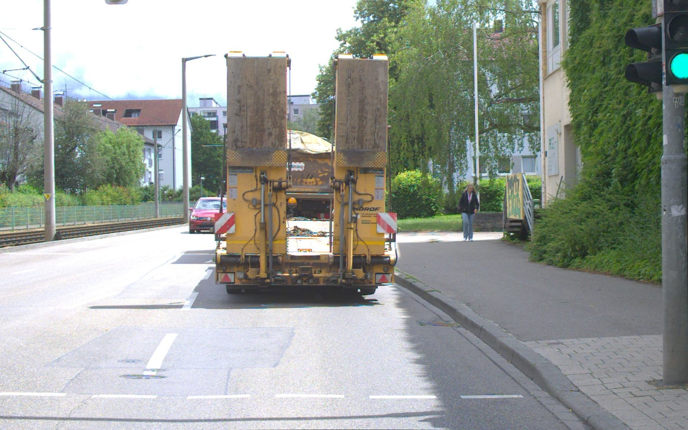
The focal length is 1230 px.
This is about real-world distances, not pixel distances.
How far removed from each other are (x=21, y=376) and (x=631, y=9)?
16.9 meters

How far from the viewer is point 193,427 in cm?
843

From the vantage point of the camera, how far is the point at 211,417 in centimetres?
883

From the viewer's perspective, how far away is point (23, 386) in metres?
10.0

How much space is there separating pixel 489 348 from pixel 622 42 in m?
13.3

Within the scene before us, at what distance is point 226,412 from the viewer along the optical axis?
29.7ft

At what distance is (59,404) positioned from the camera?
9.23m

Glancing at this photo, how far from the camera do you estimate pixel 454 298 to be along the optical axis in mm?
17695

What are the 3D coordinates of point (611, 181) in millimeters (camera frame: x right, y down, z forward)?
(5103, -539, 23185)

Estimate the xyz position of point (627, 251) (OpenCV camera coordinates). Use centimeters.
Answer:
(483, 68, 2072)

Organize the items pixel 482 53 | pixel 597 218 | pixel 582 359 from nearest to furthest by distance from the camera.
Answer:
pixel 582 359 → pixel 597 218 → pixel 482 53

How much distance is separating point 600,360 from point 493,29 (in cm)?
3900

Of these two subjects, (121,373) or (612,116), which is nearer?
(121,373)

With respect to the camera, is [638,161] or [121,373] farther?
[638,161]

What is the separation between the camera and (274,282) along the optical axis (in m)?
16.6

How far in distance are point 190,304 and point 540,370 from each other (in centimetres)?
843

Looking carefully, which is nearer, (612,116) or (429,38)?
(612,116)

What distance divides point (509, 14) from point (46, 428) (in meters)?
43.0

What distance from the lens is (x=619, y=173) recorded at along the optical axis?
76.3 feet

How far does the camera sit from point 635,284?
1862 centimetres

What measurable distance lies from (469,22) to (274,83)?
3401 centimetres

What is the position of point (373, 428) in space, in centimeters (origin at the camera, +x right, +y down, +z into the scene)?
(22, 146, 831)

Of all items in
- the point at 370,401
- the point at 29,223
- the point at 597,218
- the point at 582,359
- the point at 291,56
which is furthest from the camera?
the point at 29,223
